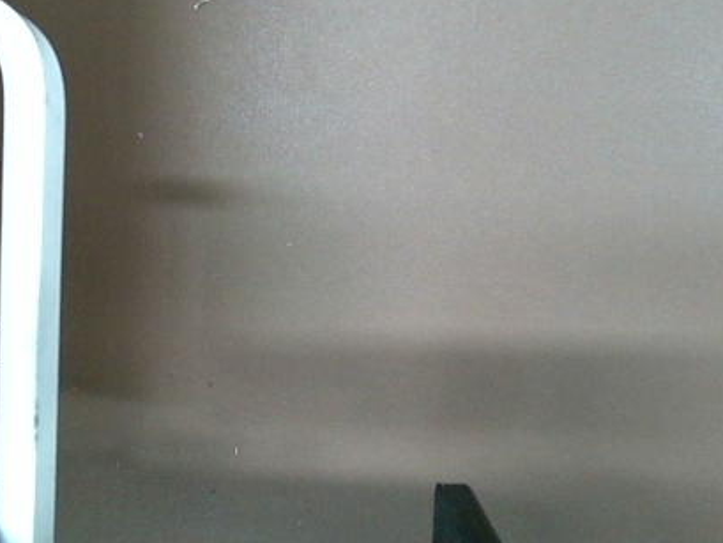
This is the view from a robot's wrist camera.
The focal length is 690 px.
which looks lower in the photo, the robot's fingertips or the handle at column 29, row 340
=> The robot's fingertips.
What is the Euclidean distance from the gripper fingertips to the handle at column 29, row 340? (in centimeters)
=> 7 centimetres.
